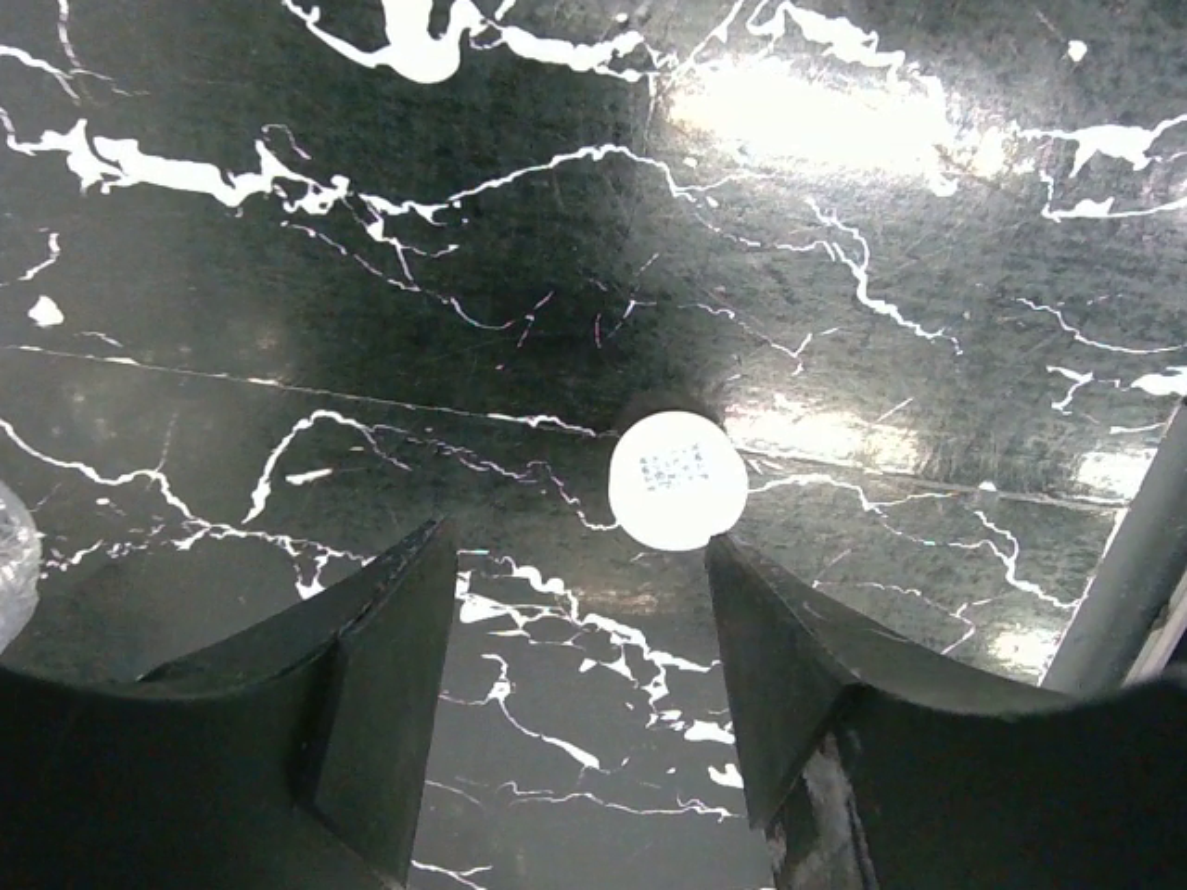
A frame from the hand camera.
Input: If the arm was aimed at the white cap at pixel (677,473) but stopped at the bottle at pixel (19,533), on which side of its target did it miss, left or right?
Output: left
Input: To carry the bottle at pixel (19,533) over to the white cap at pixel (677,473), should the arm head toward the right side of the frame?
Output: yes
